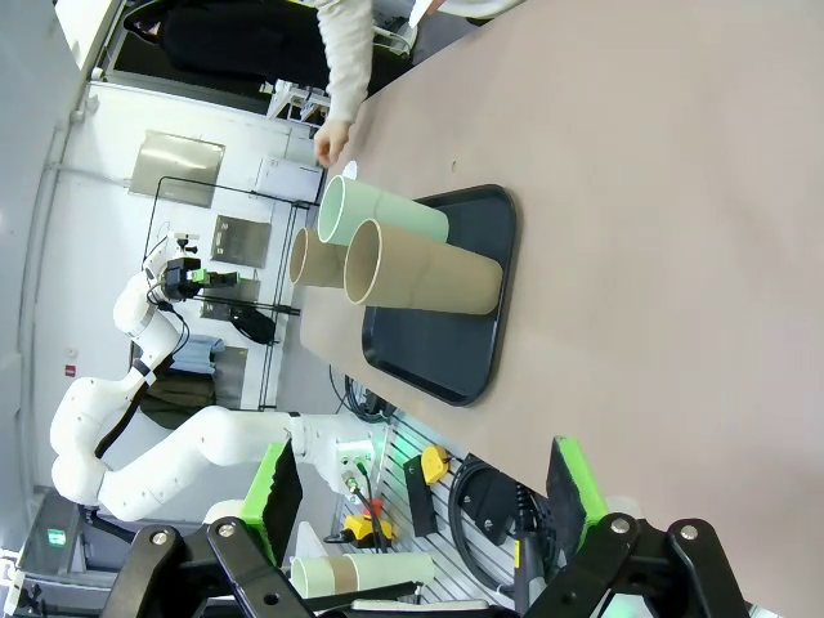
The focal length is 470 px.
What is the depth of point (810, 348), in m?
0.23
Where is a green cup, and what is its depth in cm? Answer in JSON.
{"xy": [350, 202], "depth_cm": 52.7}
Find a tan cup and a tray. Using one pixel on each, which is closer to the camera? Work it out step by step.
Tan cup: pixel (399, 269), depth ≈ 42.8 cm
Tray: pixel (442, 353), depth ≈ 59.6 cm
Compare the depths: 42.8 < 59.6
Answer: tan cup
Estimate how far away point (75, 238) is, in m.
3.26
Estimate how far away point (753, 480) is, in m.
0.25
